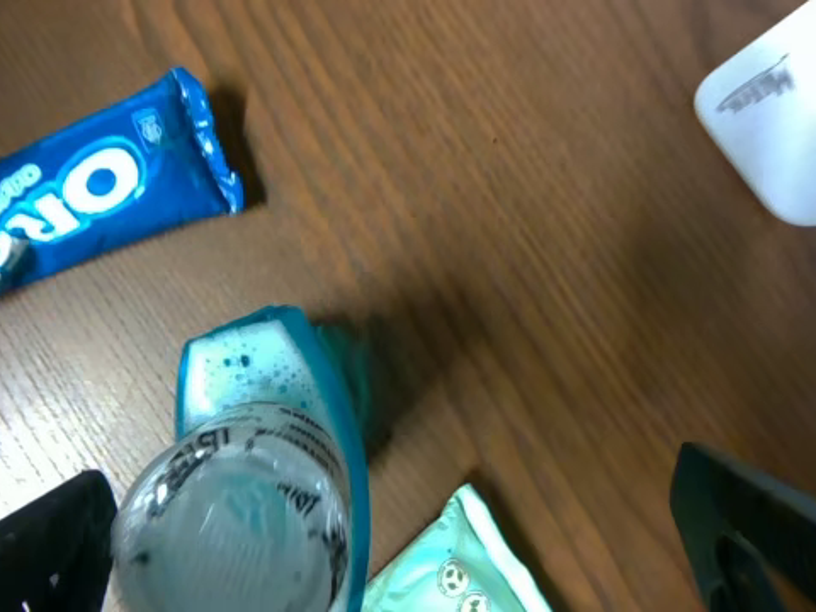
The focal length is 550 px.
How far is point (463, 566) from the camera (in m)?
0.22
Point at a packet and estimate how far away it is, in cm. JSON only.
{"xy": [128, 175], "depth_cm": 21.6}
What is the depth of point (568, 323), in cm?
25.6
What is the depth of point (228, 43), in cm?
25.4
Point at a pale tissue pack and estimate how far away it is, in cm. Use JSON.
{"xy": [456, 572], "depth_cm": 21.9}
